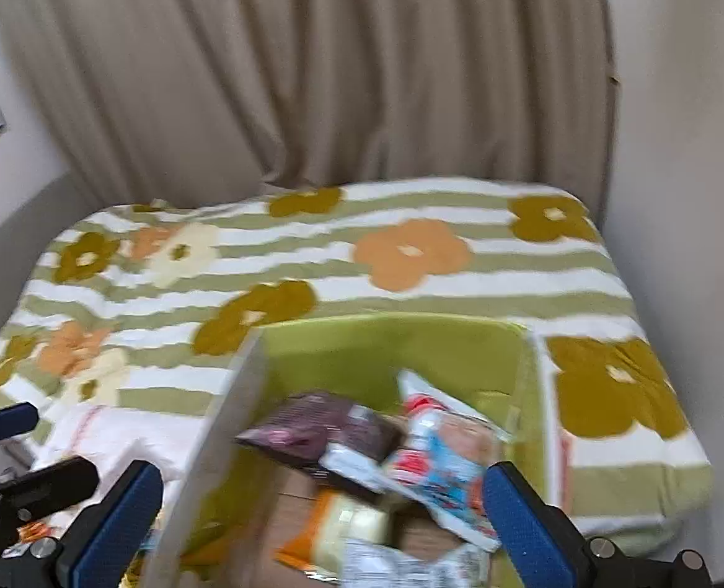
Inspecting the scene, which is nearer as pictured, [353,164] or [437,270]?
[437,270]

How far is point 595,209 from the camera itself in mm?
1161

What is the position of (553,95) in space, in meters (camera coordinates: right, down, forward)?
(0.626, -0.662, 0.992)

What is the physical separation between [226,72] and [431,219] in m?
0.911

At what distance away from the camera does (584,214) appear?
914 millimetres

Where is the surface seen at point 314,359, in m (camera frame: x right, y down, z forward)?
(-0.044, 0.060, 0.347)

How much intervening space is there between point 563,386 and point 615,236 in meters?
0.836

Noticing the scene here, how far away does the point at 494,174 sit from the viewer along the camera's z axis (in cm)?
127.1

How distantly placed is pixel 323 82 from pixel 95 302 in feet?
3.387

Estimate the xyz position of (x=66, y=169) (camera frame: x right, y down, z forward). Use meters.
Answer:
(-1.378, -0.679, 1.351)

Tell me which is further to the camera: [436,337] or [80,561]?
[436,337]

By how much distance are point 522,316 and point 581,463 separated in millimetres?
331

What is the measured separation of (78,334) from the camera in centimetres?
90.6

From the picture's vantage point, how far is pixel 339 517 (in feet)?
0.828

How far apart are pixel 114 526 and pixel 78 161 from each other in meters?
1.949

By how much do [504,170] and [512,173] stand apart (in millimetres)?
31

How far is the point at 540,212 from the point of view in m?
0.953

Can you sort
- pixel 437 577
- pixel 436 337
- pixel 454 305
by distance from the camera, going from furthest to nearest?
pixel 454 305, pixel 436 337, pixel 437 577

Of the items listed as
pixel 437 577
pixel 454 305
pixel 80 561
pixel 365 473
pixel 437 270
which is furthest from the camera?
pixel 437 270

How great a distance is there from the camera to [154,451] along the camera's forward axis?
14.57 inches

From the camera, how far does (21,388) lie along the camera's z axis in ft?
2.267

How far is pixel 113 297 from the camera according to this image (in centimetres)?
105.4

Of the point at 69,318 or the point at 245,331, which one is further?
the point at 69,318
